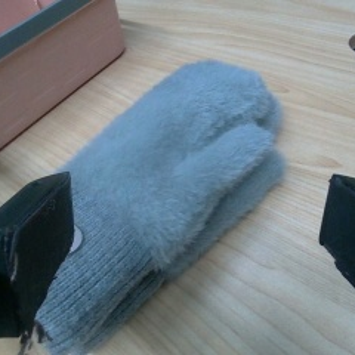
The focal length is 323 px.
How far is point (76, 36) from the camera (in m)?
0.311
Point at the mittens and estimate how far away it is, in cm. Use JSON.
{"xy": [178, 183], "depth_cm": 19.0}
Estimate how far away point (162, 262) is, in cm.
17.5
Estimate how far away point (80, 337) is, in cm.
16.2
